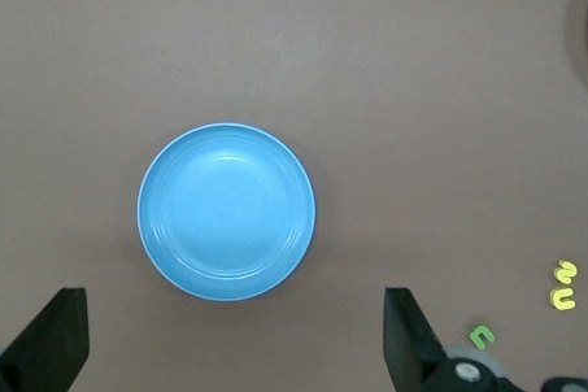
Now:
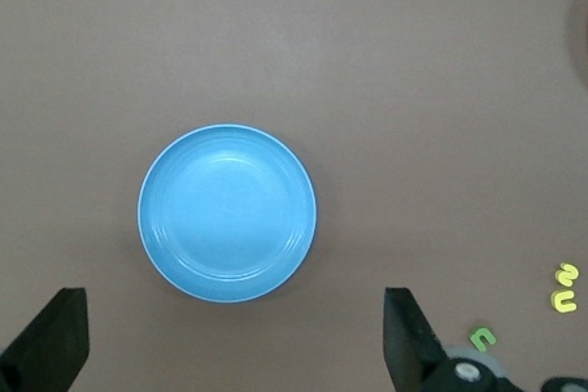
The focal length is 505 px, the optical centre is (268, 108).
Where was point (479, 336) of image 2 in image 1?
[478, 334]
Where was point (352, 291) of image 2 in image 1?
[351, 289]
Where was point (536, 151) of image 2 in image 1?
[535, 149]
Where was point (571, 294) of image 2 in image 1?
[570, 291]
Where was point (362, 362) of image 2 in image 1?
[362, 361]
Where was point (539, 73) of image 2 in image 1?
[537, 71]
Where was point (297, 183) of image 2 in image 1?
[296, 182]
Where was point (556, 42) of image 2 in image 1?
[554, 40]
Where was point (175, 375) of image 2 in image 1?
[175, 374]
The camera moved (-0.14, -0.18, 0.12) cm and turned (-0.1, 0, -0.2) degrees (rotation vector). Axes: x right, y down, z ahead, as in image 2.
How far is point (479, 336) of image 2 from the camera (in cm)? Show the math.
In image 1: (478, 334)
Lens distortion: small
Without the rotation = (478, 334) rotated by (0.1, 0, 0.2) degrees = (477, 334)
Parallax in x = 477 - 479 = -2 px, too small to triangulate
Depth ≈ 57.3 cm
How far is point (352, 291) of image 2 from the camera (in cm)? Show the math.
In image 1: (351, 289)
Lens distortion: small
Without the rotation = (351, 289) rotated by (0.1, 0, 0.2) degrees = (350, 288)
Parallax in y = 288 - 291 = -3 px, too small to triangulate
Depth ≈ 58.0 cm
